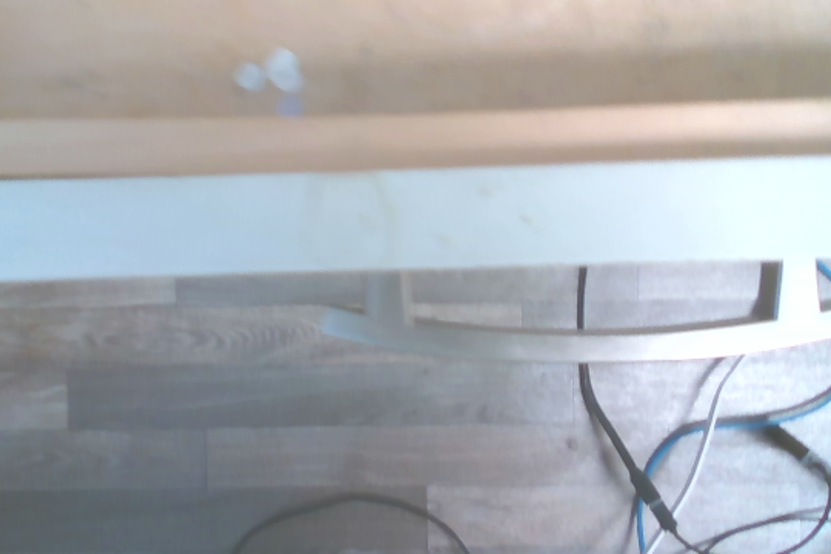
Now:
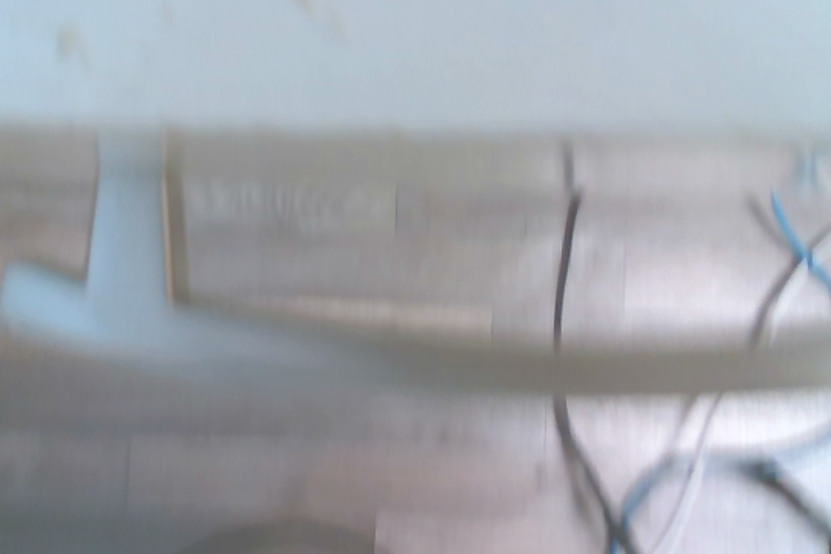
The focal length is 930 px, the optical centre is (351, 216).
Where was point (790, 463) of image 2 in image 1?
[793, 428]
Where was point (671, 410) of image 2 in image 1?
[685, 387]
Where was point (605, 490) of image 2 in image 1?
[629, 456]
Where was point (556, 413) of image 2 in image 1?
[583, 394]
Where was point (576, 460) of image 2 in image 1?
[602, 433]
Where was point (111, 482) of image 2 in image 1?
[191, 471]
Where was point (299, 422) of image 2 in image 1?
[354, 410]
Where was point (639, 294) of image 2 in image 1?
[651, 282]
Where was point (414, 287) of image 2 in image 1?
[450, 285]
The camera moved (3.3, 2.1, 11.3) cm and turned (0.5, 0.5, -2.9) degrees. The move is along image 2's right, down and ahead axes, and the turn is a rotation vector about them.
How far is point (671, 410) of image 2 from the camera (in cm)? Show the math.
Same point in image 1: (685, 387)
Lens distortion: small
Without the rotation = (685, 387) rotated by (-0.5, -0.5, 2.9) degrees = (667, 411)
Shift in x = 667 - 671 = -4 px, too small to triangulate
Depth ≈ 89.5 cm
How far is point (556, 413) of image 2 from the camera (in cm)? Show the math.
Same point in image 1: (583, 394)
Lens distortion: small
Without the rotation = (583, 394) rotated by (-0.5, -0.5, 2.9) degrees = (565, 413)
Shift in x = 565 - 556 = 9 px, too small to triangulate
Depth ≈ 89.6 cm
